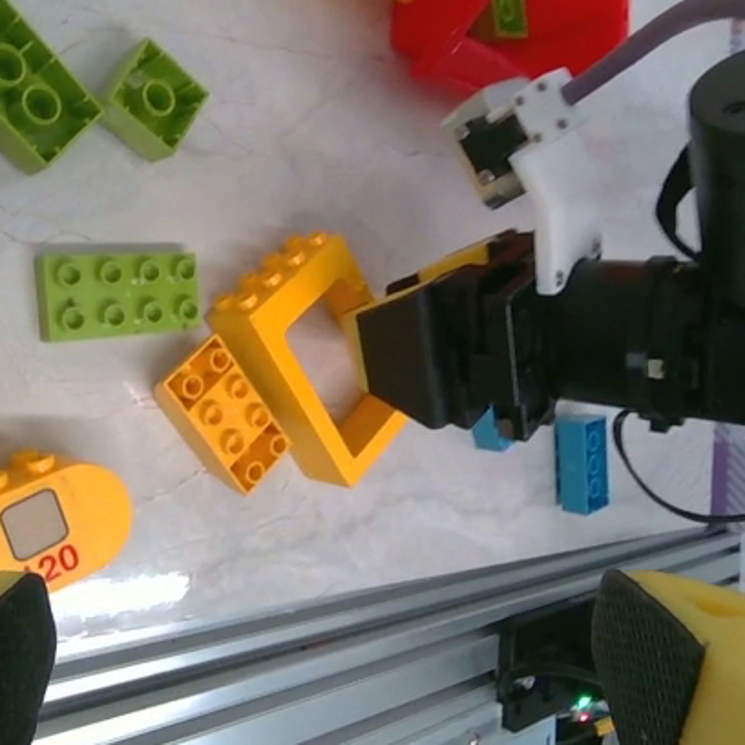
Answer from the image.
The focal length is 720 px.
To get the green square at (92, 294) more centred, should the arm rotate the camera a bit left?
Yes
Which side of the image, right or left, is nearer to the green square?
Left
